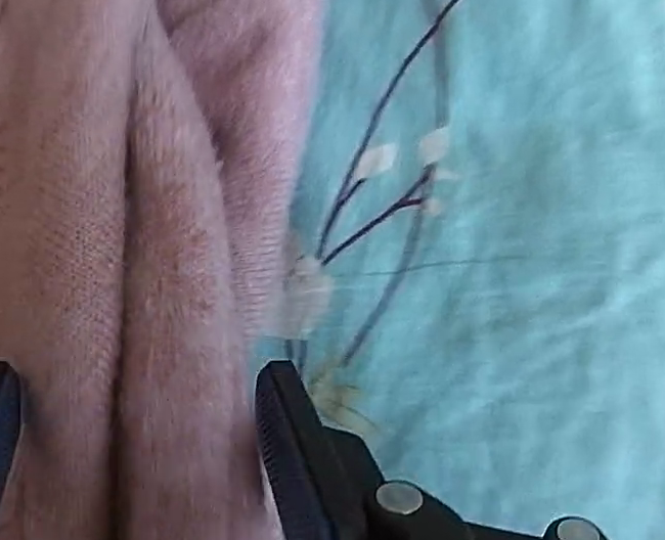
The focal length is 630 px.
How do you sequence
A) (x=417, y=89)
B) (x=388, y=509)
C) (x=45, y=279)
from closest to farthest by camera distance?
(x=388, y=509), (x=45, y=279), (x=417, y=89)

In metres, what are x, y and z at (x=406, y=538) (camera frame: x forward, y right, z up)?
(0.078, 0.012, -0.035)

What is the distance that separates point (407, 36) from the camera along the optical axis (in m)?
0.158

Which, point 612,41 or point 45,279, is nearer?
point 45,279

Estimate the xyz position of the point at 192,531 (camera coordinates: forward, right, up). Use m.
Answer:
(0.104, -0.022, -0.047)

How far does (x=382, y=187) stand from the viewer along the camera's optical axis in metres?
0.160

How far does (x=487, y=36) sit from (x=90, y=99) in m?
0.097

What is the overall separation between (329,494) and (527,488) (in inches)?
2.64

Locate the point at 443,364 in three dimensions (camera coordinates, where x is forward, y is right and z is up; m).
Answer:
(0.146, 0.027, -0.022)

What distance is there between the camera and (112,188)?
116 mm

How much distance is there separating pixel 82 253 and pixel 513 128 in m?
0.102

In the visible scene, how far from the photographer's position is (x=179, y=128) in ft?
0.408

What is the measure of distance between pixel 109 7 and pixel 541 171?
0.344ft

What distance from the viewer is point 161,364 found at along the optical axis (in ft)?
0.361

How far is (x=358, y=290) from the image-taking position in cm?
15.8

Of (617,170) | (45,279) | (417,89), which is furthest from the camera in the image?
(417,89)

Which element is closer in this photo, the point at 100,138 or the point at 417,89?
the point at 100,138

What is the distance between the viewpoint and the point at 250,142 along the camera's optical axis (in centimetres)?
14.9

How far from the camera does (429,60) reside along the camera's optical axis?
156mm

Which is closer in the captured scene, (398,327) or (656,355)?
(656,355)

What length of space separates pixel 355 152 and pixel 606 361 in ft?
0.270

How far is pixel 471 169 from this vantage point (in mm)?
151

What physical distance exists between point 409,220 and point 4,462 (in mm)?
107
